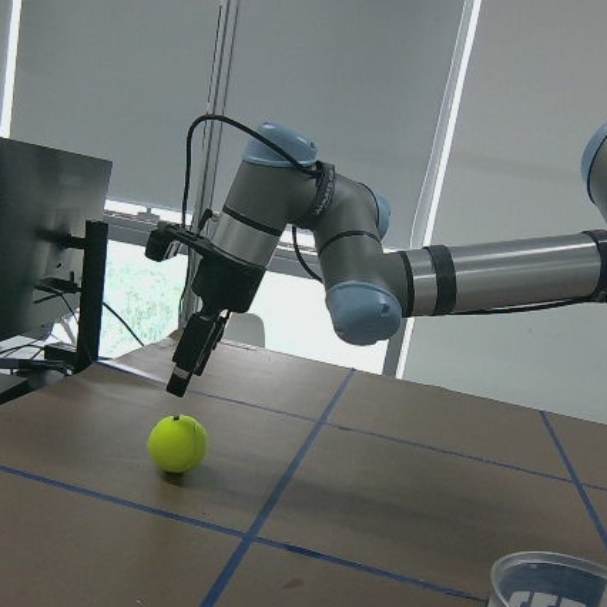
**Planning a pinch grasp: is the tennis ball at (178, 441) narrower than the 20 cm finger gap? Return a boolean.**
True

